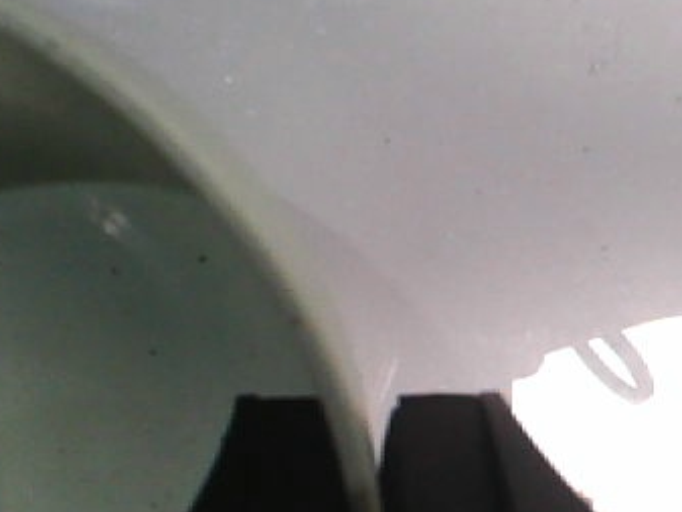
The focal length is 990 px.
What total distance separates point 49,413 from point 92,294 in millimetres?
21

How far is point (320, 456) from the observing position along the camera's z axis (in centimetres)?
9.8

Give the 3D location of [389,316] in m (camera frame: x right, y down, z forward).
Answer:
(0.009, 0.011, 0.176)

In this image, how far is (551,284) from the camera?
0.173 m

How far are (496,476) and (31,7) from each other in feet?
0.375

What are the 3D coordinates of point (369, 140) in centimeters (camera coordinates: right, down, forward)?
(0.5, -2.0, 17.0)

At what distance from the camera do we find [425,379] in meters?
0.178

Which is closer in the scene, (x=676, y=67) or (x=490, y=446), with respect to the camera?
(x=490, y=446)

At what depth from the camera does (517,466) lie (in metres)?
0.096

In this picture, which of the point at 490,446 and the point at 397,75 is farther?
the point at 397,75

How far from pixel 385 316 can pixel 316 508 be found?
0.285ft

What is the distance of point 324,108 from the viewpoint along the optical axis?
6.64 inches

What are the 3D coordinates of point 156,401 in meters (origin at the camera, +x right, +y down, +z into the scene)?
(-0.030, 0.024, 0.167)

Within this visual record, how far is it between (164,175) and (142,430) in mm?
42

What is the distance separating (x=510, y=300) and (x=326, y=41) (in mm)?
55

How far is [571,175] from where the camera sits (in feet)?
0.552

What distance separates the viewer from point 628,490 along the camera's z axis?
179 millimetres

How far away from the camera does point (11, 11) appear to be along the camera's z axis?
0.531ft

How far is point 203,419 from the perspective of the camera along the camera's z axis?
0.166 meters

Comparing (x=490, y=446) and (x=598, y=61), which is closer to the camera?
(x=490, y=446)

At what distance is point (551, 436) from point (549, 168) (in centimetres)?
4.7
